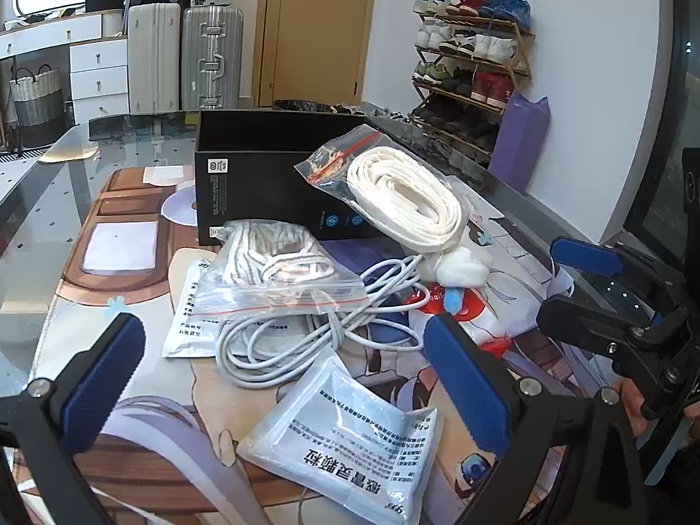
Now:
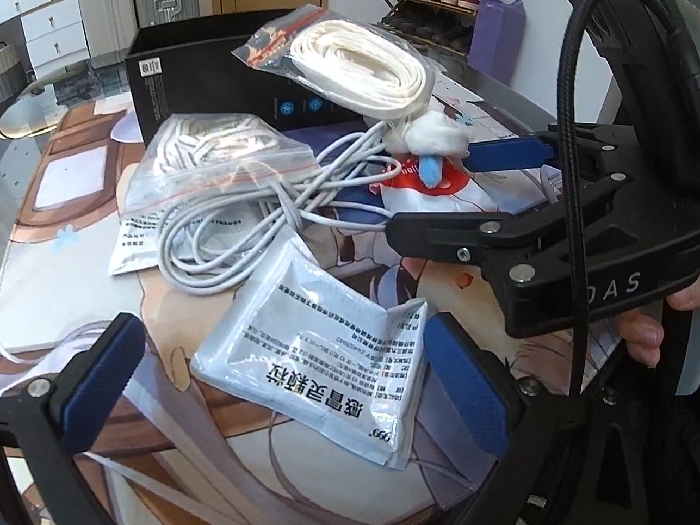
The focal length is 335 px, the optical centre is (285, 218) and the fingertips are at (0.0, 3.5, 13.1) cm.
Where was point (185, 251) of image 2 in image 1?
[238, 348]
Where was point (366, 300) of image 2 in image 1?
[388, 405]
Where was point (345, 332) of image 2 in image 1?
[369, 429]
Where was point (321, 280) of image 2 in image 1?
[353, 388]
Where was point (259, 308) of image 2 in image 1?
[302, 407]
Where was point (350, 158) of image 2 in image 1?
[391, 289]
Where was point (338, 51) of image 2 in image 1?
[389, 183]
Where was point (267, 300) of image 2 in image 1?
[309, 401]
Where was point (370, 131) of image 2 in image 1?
[408, 263]
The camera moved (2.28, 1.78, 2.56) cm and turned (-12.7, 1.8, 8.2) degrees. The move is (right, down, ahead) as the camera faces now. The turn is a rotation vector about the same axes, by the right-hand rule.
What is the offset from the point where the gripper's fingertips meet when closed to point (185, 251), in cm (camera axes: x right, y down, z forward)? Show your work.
Match in image 1: (238, 348)
Lens distortion: small
Corrected for the turn = (238, 348) rotated by (12.7, -1.8, -8.2) degrees = (243, 274)
Parallax in x = 243 − 185 = 58 px
Pixels from centre = 243 − 285 = -42 px
Depth = (focal length × move right − pixels from centre × move ahead) / parallax = (335 × 2.28 − (-42) × 2.56) / 58 = (763.8 − (-107.52)) / 58 = 871.32 / 58 = 15.0 cm
Right of the camera ≈ -4.7 cm
Down from the camera ≈ 1.5 cm
From the fingertips = (right, down, depth) − fingertips = (-4.7, 1.5, 15.0) − (0.0, 3.5, 13.1) = (-4.7, -2.0, 1.9) cm
Would closing now pinch that exact spot? no
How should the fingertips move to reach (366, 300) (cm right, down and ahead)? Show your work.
Match in image 1: (388, 405)
Lens distortion: too large to triangulate
Depth ≈ 11.7 cm
Right of the camera ≈ 3.0 cm
Down from the camera ≈ 3.0 cm
From the fingertips = (right, down, depth) − fingertips = (3.0, 3.0, 11.7) − (0.0, 3.5, 13.1) = (3.0, -0.5, -1.4) cm
Would closing now pinch that exact spot? maybe
